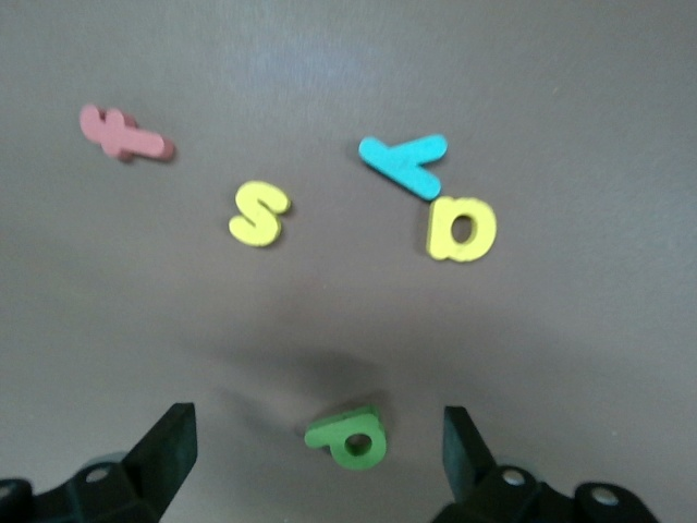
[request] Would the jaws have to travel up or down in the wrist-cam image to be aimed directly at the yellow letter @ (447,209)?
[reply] I'd say up.
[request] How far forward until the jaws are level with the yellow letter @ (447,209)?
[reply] Looks like 0.8 cm.
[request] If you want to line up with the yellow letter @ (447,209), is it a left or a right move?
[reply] Hmm, right.
